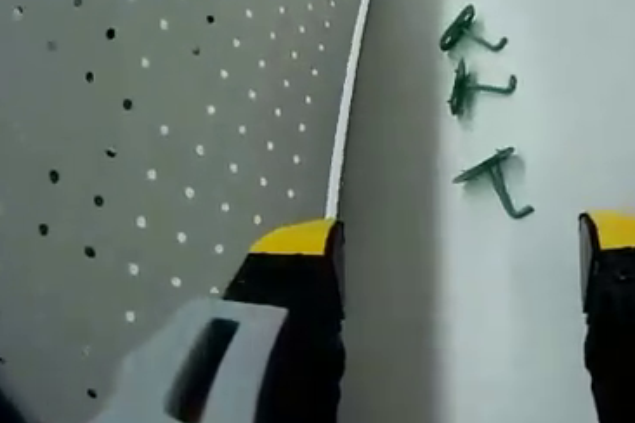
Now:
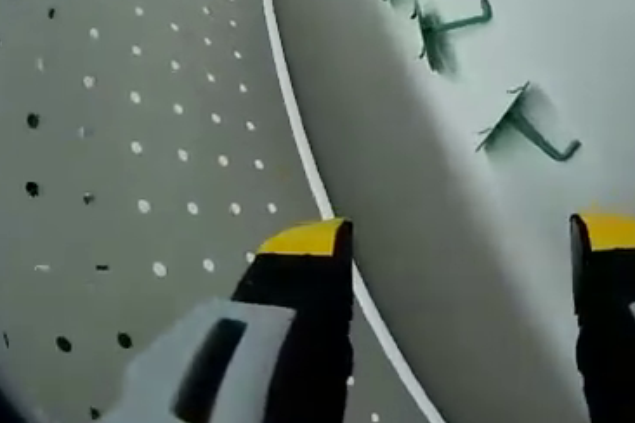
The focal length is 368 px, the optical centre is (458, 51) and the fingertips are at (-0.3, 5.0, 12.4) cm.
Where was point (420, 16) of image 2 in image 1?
[462, 72]
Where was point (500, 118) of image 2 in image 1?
[479, 164]
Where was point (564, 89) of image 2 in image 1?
[541, 161]
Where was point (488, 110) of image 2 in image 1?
[478, 158]
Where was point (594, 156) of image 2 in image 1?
[539, 224]
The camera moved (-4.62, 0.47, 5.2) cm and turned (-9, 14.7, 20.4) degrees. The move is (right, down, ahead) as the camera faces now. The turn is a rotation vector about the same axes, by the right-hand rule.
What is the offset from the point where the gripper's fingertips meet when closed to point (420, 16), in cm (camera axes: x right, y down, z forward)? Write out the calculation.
In image 1: (462, 72)
Lens distortion: small
With the camera's turn undone = (462, 72) rotated by (9, -14.7, -20.4) degrees = (364, 29)
Disparity in x = 364 − 420 = -56 px
Pixels from centre = 364 − 458 = -94 px
Depth = (focal length × move right − pixels from centre × move ahead) ÷ disparity = (368 × (-4.62) − (-94) × 5.2) ÷ (-56) = (-1700.16 − (-488.8)) ÷ (-56) = -1211.36 ÷ (-56) = 21.6 cm
Right of the camera = (x − centre x) × depth ÷ focal length = (420 − 458) × 21.6 ÷ 368 = -2.2 cm
Down from the camera = (y − centre y) × depth ÷ focal length = (16 − 51) × 21.6 ÷ 368 = -2.1 cm
From the fingertips = (right, down, depth) − fingertips = (-2.2, -2.1, 21.6) − (-0.3, 5.0, 12.4) = (-1.9, -7.1, 9.2) cm
Would the fingertips close on that exact spot? no
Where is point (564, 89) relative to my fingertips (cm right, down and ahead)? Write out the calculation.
In image 1: (541, 161)
Lens distortion: small
With the camera's turn undone = (541, 161) rotated by (9, -14.7, -20.4) degrees = (467, 82)
Disparity in x = 467 − 564 = -97 px
Pixels from centre = 467 − 458 = 9 px
Depth = (focal length × move right − pixels from centre × move ahead) ÷ disparity = (368 × (-4.62) − 9 × 5.2) ÷ (-97) = (-1700.16 − 46.8) ÷ (-97) = -1746.96 ÷ (-97) = 18.0 cm
Right of the camera ≈ 5.4 cm
Down from the camera ≈ 1.9 cm
From the fingertips = (right, down, depth) − fingertips = (5.4, 1.9, 18.0) − (-0.3, 5.0, 12.4) = (5.7, -3.1, 5.6) cm
Would the fingertips close on that exact spot? no
